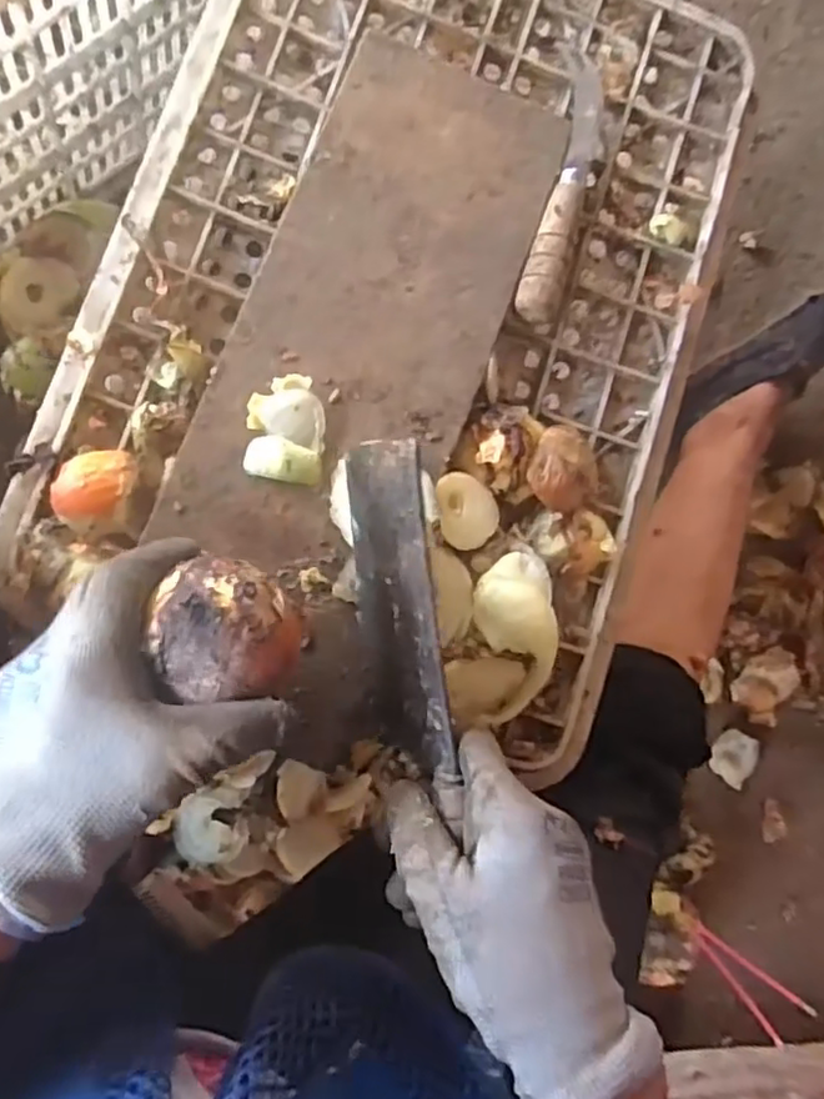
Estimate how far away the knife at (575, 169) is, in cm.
45.8
